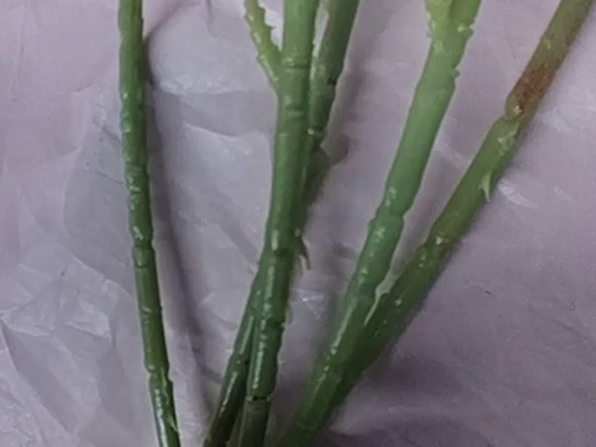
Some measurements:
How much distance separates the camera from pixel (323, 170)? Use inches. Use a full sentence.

The distance from the camera to pixel (323, 170) is 3 inches.

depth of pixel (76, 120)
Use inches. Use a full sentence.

Pixel (76, 120) is at a depth of 5 inches.

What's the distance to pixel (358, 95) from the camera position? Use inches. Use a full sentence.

In this image, the depth of pixel (358, 95) is roughly 3 inches.

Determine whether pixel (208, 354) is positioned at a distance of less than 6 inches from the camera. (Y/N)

Y.

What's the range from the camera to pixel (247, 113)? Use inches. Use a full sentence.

The camera sees pixel (247, 113) at a depth of 4 inches.

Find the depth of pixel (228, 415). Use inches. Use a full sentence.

Looking through the camera, pixel (228, 415) is about 4 inches away.

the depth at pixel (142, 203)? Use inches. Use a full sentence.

The z-distance from the camera to pixel (142, 203) is 4 inches.

